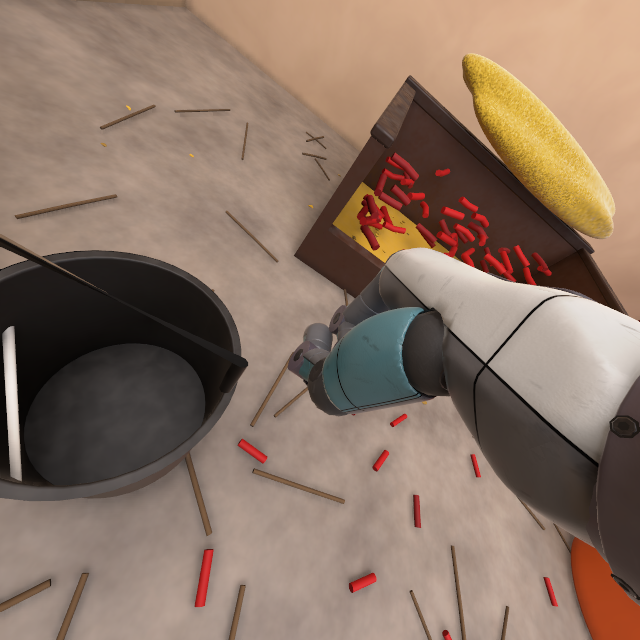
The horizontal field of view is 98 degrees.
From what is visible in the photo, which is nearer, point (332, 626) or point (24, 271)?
point (24, 271)

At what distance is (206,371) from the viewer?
60.2 cm

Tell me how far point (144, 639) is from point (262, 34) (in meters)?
2.498

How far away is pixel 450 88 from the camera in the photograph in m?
1.546

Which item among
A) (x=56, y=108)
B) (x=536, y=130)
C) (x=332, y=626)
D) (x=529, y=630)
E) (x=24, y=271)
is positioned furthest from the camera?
(x=536, y=130)

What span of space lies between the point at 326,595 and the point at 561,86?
232.9cm

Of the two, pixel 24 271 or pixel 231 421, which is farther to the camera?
pixel 231 421

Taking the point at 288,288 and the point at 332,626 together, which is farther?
the point at 288,288

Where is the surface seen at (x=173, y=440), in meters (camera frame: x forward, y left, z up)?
(0.576, 0.307, -0.252)

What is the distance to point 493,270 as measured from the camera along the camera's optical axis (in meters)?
1.644

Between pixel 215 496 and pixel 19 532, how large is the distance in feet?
0.971

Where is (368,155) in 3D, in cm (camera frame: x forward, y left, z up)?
(74.3, -13.1, 44.4)

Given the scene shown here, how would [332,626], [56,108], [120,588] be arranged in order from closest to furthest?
[120,588], [332,626], [56,108]

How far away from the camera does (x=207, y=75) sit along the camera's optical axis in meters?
1.391

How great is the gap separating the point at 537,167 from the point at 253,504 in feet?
5.167

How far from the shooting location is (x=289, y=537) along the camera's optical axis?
2.007ft

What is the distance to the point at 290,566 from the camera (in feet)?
1.927

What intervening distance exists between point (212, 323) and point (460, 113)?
1.935 m

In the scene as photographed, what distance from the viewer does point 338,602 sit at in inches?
23.57

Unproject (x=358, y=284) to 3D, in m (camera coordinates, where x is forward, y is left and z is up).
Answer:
(1.065, -0.149, 0.137)

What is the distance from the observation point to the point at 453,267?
10.5cm

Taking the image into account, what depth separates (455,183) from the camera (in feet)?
4.542

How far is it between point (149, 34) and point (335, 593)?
88.42 inches
